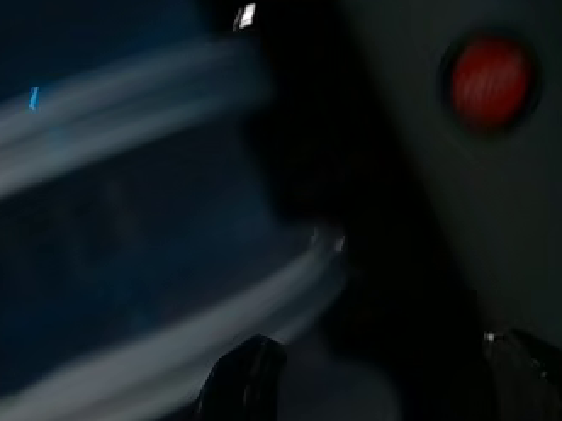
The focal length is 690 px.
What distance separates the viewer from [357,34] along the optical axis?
36.7 cm

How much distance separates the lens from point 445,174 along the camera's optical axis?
1.136ft

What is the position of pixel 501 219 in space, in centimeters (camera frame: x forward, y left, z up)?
(33.6, -10.8, -0.5)

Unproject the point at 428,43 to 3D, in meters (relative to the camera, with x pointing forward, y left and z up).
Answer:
(0.326, -0.069, 0.077)

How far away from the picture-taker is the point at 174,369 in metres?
0.27

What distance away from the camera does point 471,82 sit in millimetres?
320

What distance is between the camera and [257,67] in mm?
326

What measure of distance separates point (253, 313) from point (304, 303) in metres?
0.03

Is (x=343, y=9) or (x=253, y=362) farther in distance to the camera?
(x=343, y=9)

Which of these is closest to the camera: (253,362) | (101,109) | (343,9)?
(253,362)

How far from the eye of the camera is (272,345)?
0.10 m

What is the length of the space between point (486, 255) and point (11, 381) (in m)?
0.23

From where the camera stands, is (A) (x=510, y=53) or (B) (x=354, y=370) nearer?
(A) (x=510, y=53)

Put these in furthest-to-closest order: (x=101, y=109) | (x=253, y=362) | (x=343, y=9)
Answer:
(x=343, y=9), (x=101, y=109), (x=253, y=362)

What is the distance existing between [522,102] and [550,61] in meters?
0.02

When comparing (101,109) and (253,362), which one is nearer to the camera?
(253,362)

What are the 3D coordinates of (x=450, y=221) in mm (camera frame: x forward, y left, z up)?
(361, -89, -6)

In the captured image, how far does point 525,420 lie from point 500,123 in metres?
0.25

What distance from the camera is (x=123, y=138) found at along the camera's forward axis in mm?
272

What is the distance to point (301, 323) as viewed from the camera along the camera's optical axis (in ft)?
0.99

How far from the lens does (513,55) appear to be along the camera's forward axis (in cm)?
31.3

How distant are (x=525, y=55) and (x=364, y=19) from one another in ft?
0.27
